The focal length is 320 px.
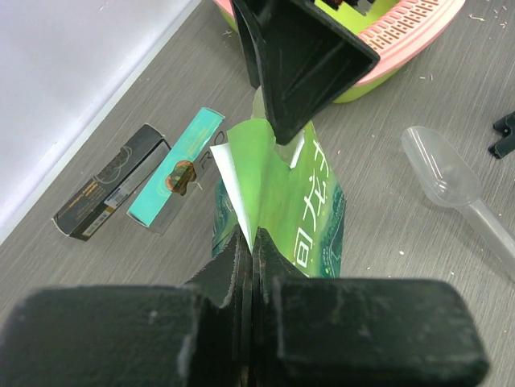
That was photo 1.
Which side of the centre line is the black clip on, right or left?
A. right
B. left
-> A
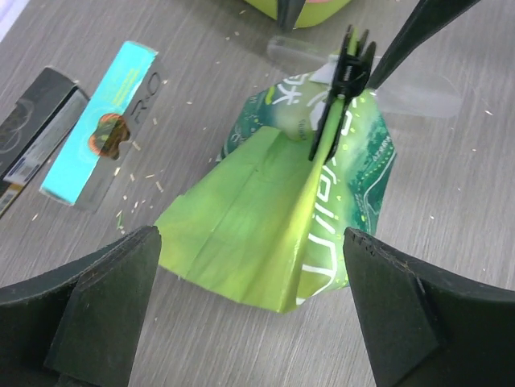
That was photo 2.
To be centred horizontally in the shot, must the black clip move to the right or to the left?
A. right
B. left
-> B
